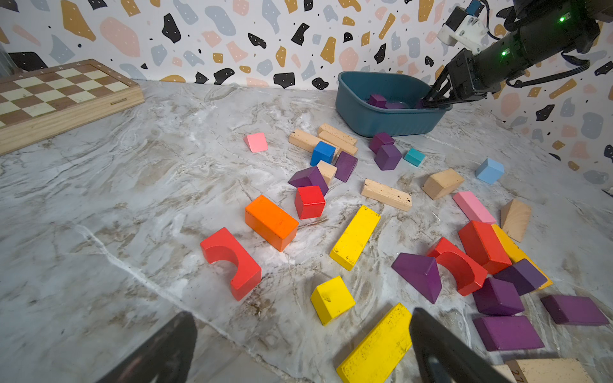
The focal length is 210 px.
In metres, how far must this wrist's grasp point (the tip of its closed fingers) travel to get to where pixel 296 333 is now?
0.12

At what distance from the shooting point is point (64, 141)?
0.927 ft

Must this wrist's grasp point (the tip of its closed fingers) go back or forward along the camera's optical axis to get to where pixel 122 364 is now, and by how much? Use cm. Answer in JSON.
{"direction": "back", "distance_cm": 3.0}

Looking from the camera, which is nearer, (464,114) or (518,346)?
(518,346)

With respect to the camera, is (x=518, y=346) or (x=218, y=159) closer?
(x=518, y=346)

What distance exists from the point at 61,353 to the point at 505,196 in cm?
61.4

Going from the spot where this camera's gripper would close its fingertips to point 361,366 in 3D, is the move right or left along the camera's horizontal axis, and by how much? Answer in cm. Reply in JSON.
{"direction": "right", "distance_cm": 4.7}

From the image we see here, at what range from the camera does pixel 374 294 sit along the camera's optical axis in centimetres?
23.3

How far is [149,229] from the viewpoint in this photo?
0.23 meters

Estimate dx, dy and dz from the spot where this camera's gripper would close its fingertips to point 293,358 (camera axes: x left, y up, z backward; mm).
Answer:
(9, -78, -88)

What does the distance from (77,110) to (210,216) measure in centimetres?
25.6

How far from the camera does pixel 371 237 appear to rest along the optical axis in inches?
11.02

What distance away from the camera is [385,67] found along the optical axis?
0.61m

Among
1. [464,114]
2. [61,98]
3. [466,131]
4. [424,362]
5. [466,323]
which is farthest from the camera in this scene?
[464,114]

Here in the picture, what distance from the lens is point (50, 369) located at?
0.501ft

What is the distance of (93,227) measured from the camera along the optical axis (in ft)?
0.72

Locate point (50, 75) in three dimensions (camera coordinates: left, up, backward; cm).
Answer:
(38.2, 17.4, -32.5)

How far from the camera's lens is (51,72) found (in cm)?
33.3

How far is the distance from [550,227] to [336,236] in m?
0.39

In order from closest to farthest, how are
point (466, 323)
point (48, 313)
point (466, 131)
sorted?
point (48, 313)
point (466, 323)
point (466, 131)

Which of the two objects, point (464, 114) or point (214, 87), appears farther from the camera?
point (464, 114)

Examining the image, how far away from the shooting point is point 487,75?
34.9cm

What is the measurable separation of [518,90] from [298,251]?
2.797 ft

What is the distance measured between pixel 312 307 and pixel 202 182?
0.656 feet

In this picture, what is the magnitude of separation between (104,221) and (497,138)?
2.633 ft

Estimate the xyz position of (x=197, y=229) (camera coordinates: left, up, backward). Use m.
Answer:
(0.118, -0.033, -0.240)

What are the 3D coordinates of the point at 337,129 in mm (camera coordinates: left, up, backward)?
(-65, 119, -401)
